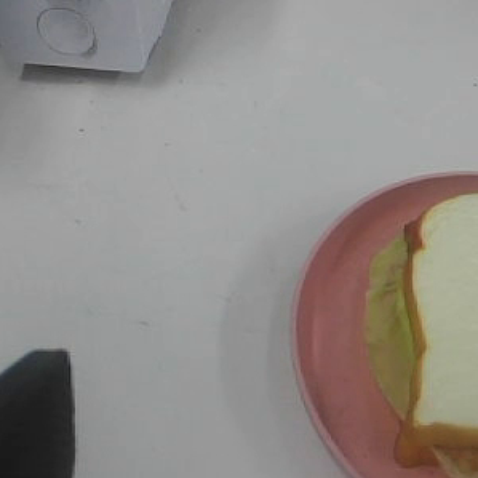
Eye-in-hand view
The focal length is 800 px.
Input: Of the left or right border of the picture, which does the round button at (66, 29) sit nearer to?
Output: left
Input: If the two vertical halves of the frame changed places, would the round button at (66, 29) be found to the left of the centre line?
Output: no
